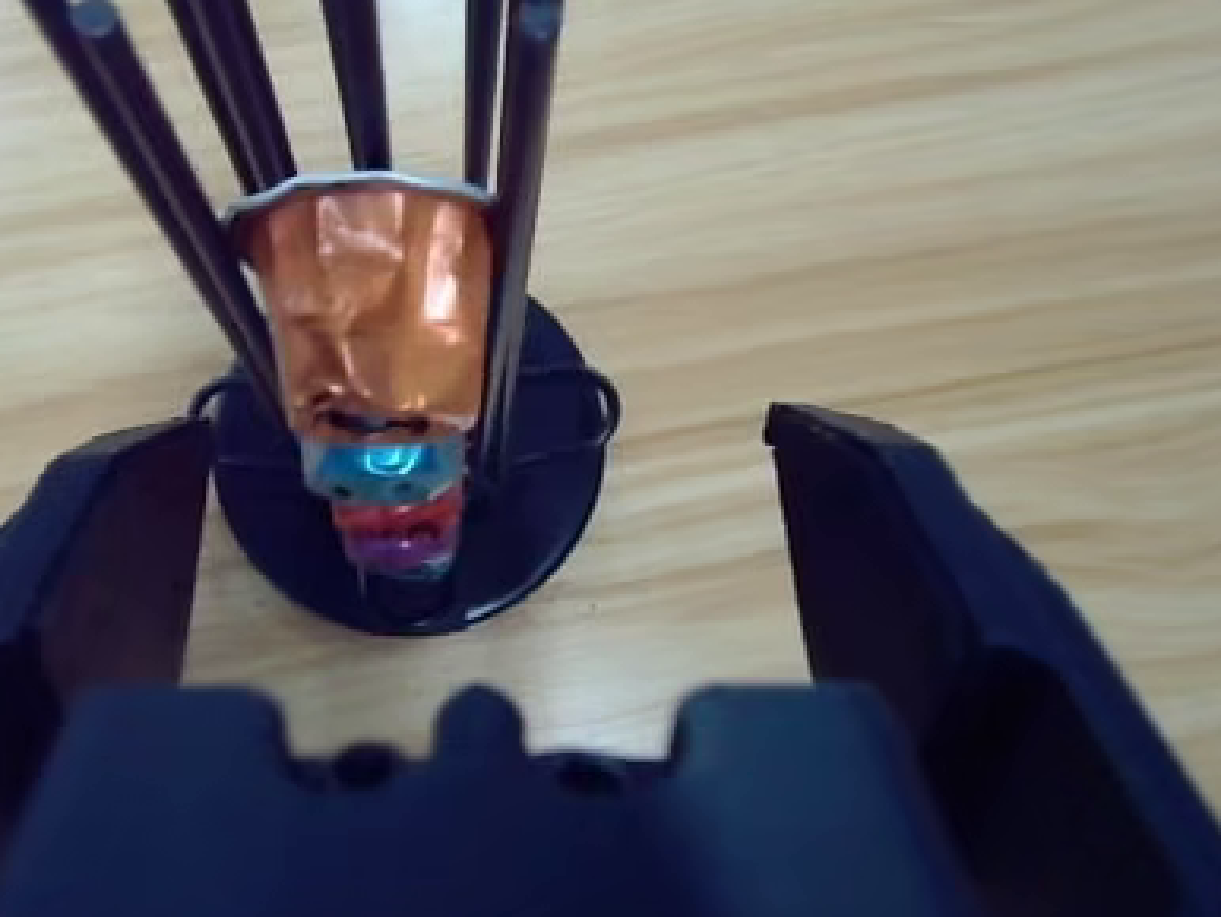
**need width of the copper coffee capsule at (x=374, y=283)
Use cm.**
2.5 centimeters

